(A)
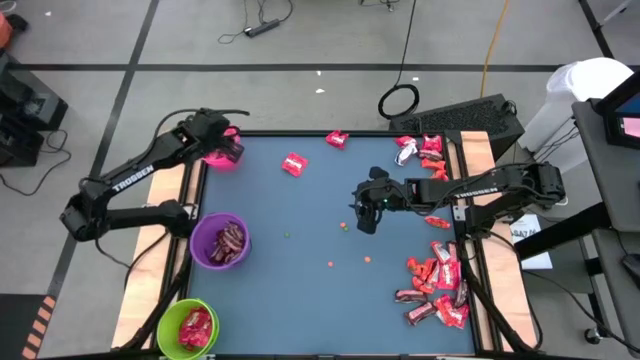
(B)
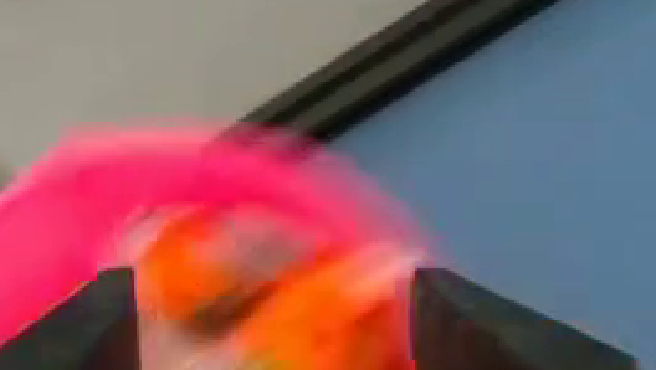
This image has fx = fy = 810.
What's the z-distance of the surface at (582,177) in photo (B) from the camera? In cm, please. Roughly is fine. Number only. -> 29
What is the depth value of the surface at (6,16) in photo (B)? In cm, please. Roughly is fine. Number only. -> 135
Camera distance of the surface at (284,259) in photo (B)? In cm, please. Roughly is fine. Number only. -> 19
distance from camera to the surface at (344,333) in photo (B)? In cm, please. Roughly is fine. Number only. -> 17
